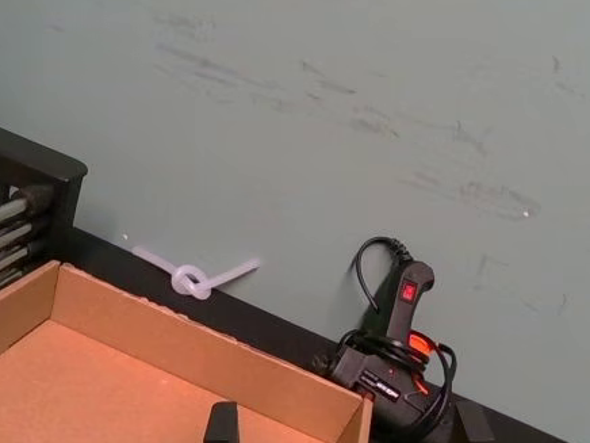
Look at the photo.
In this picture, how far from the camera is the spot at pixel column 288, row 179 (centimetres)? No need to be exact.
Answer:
Looks like 38 centimetres.
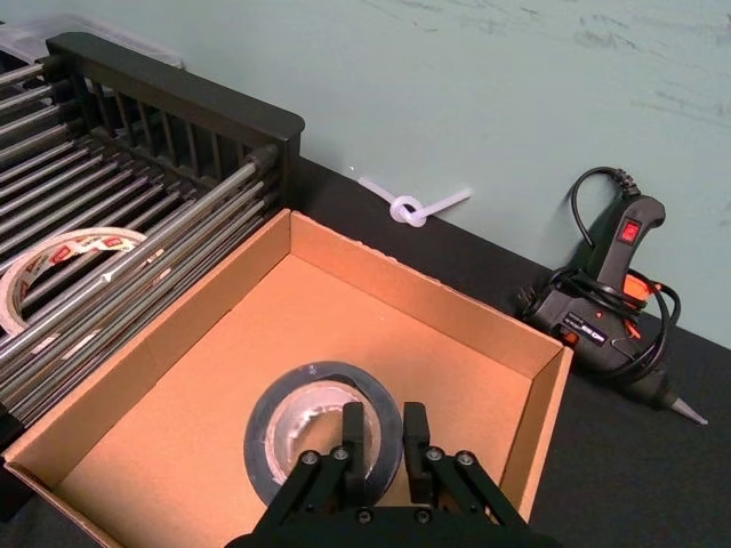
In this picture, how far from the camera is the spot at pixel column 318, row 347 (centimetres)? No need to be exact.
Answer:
Looks like 28 centimetres.
